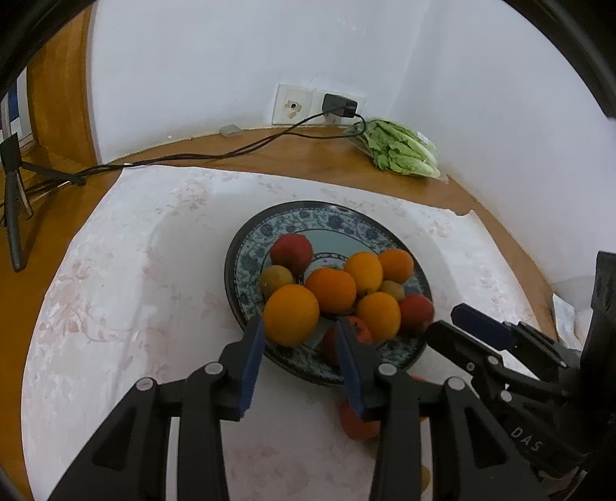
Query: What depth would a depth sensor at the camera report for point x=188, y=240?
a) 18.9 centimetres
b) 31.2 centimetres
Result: a
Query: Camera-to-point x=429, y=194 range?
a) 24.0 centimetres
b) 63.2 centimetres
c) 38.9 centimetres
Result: c
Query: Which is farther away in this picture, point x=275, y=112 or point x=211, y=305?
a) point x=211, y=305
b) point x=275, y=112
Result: b
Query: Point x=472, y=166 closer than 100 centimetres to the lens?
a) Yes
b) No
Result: a
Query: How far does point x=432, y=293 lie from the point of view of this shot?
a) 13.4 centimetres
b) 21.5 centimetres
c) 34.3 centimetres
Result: b
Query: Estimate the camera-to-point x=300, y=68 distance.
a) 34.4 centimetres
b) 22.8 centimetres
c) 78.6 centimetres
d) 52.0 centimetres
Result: a
